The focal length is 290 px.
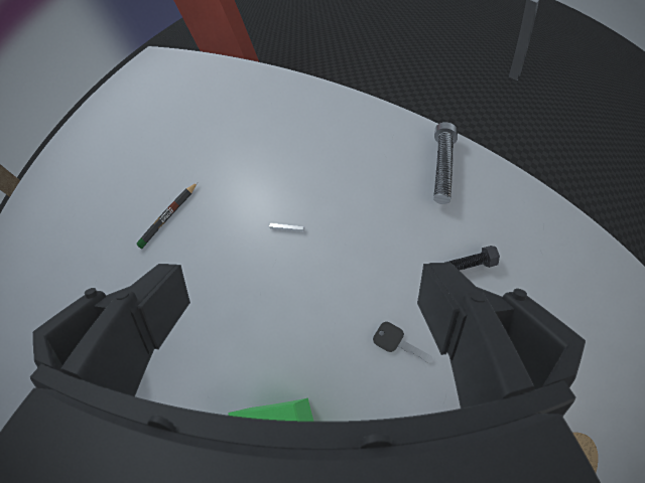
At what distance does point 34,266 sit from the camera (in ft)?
1.117

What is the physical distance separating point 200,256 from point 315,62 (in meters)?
1.616

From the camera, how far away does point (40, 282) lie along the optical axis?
31.8cm

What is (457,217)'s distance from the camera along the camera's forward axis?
0.776 ft

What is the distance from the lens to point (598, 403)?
0.136m

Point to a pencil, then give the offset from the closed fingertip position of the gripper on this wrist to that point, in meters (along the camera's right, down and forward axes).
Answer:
[165, 215], offset (-0.170, -0.045, 0.194)

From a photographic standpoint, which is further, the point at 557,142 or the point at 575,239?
the point at 557,142

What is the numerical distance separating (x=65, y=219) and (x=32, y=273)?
0.128m

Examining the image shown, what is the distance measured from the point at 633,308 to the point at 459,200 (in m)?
0.226

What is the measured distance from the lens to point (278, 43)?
169.9 centimetres

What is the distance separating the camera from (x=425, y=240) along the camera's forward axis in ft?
0.765

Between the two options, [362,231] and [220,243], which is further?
[220,243]

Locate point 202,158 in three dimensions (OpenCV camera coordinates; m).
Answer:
(-0.153, -0.106, 0.333)

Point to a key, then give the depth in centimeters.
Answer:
(396,341), 20.1 centimeters

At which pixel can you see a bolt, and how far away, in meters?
(478, 260), 0.205 meters

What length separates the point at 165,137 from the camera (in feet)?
1.238

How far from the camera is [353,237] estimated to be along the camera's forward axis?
247mm

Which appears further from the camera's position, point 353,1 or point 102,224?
point 353,1

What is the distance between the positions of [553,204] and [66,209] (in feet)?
2.363

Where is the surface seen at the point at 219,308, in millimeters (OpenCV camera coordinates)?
(-93, 60, 242)
